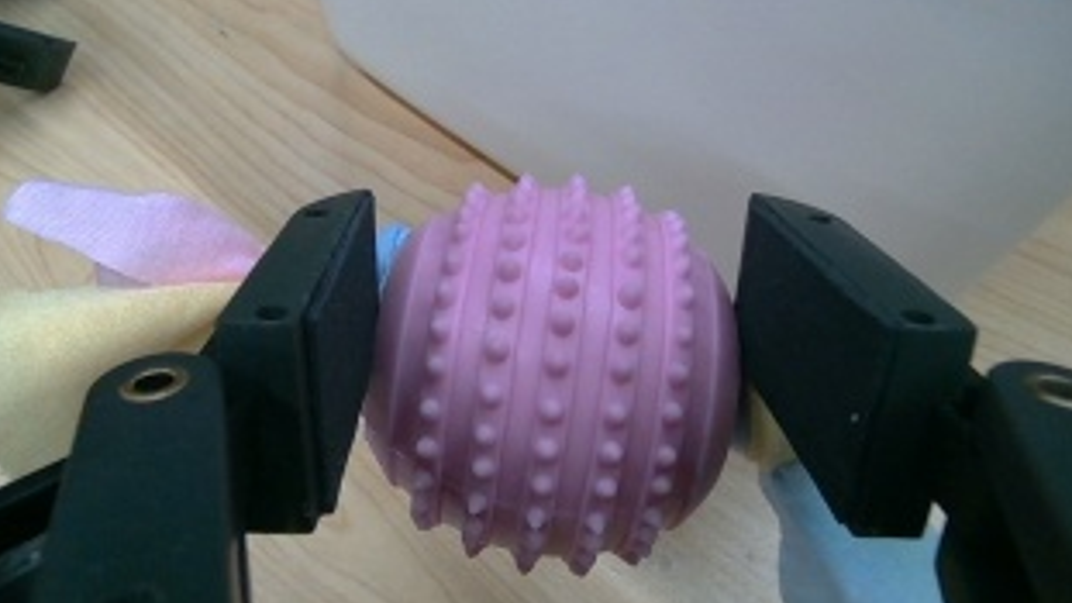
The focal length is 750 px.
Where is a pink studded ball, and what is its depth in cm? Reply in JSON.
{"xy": [546, 411], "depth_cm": 8.9}
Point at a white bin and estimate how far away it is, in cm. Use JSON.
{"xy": [711, 18], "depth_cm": 15.6}
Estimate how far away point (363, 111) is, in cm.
29.5
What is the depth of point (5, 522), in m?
0.064
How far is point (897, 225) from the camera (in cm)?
16.4
